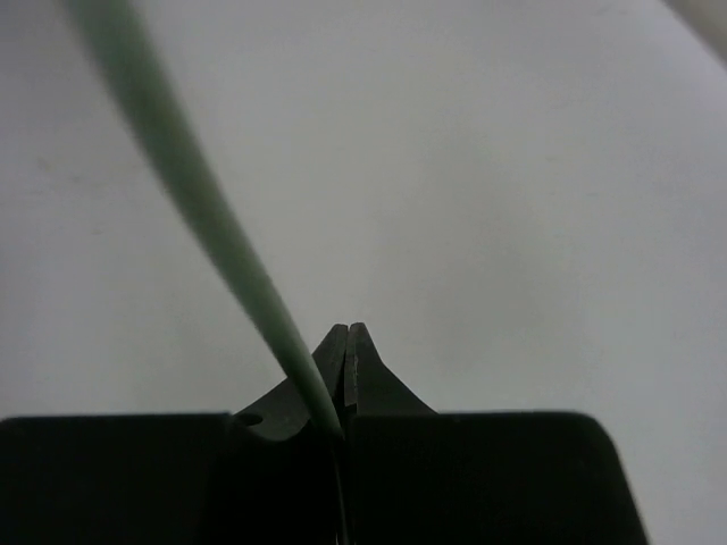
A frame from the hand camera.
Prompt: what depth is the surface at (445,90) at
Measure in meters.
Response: Roughly 0.396 m.

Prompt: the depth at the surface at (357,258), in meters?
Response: About 0.341 m.

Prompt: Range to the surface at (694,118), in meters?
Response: That's 0.388 m.

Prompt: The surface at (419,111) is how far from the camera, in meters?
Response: The camera is 0.388 m from the surface at (419,111).

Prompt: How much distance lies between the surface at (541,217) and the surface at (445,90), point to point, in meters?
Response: Just about 0.143 m.

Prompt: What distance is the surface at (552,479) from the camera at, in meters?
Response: Estimated at 0.031 m.

